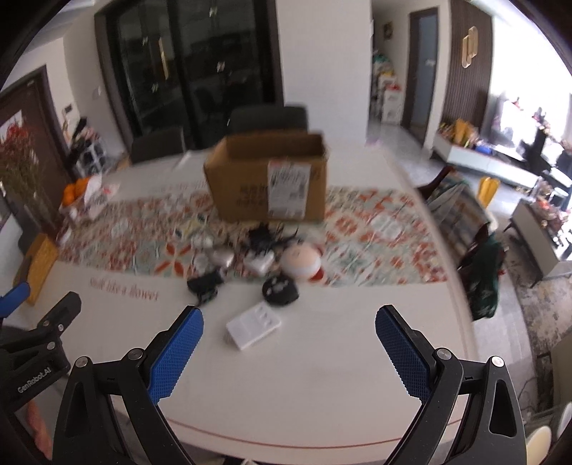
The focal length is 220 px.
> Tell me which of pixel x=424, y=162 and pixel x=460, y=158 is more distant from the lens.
Pixel x=424, y=162
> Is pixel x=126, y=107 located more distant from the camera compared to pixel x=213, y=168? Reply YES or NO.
YES
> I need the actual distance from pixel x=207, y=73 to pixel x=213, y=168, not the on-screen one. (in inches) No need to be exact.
59 in
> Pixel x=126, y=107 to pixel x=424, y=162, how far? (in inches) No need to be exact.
127 in
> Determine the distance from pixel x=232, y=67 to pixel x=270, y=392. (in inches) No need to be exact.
71 in
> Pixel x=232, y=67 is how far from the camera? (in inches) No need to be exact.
46 in
